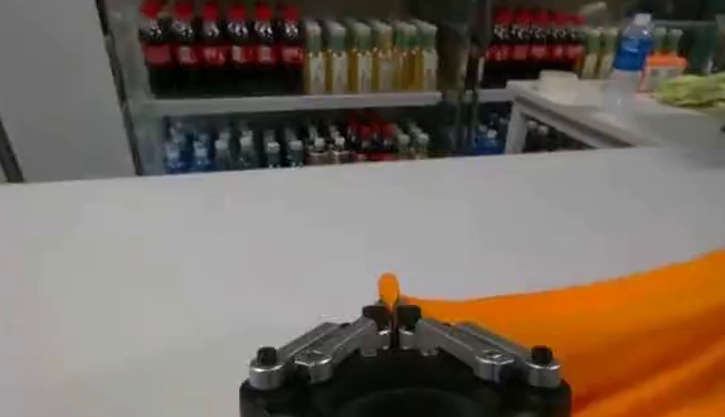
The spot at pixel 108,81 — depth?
1.626 metres

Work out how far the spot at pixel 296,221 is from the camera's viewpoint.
0.462 metres

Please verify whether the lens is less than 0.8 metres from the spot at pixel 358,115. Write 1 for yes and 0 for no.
0

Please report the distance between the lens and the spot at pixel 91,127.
1.691 metres

